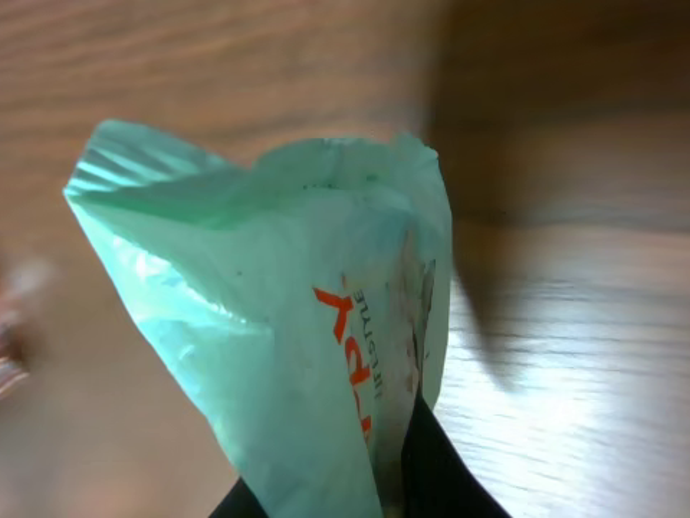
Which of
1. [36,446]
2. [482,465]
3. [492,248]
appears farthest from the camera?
[36,446]

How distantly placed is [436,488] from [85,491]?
15.00 inches

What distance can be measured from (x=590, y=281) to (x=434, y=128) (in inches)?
2.25

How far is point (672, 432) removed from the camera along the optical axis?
5.04 inches

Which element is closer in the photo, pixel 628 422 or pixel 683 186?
pixel 683 186

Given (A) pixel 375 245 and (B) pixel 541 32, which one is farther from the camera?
(B) pixel 541 32

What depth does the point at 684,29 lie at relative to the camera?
0.094 metres

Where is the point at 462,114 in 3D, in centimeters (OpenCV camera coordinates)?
(3.0, -3.7, 12.0)

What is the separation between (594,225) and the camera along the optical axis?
11.6 centimetres

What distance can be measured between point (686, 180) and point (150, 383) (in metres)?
0.239

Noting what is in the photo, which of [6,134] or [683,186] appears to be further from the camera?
[6,134]

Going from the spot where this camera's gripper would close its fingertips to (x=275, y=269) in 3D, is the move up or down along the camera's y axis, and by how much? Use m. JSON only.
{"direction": "up", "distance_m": 0.033}

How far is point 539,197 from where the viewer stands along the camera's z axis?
0.120m

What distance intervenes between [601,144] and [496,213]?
30 millimetres

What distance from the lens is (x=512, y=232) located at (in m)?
0.126

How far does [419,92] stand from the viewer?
123 millimetres

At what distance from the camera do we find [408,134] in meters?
0.128

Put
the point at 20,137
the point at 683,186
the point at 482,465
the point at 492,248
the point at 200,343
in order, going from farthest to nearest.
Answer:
1. the point at 20,137
2. the point at 482,465
3. the point at 492,248
4. the point at 683,186
5. the point at 200,343

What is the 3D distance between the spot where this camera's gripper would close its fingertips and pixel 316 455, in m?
0.036

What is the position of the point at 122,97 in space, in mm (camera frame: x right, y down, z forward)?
(-82, -60, 170)

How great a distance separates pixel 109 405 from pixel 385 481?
0.854 feet

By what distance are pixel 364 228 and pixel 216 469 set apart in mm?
223

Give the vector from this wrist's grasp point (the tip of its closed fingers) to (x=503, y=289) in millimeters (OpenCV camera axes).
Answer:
(47, -26, 39)

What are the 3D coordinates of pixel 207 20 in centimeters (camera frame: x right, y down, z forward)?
(-4.2, -7.3, 14.2)

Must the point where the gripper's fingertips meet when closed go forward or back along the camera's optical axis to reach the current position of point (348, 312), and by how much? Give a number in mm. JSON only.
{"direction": "back", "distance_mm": 28}

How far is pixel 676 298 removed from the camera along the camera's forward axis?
0.115 meters

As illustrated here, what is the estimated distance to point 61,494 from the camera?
0.373m
